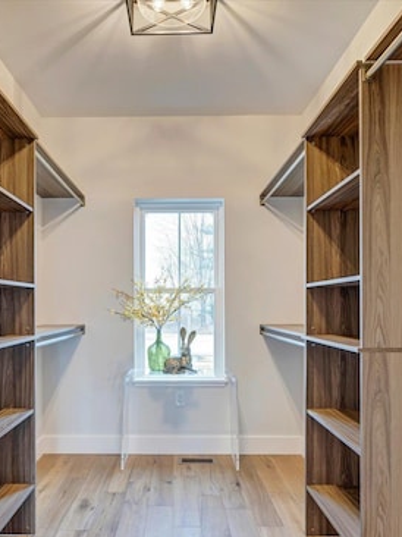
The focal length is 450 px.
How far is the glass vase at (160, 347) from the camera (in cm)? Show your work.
Opposite edges: (159, 327), (152, 372)
Real size ~ 34.7 cm
Size in pixels = sqrt((159 - 152)**2 + (372 - 327)**2) = 46 px
Depth = focal length * real size / size in pixels = 450 * 34.7 / 46 = 339.5 cm
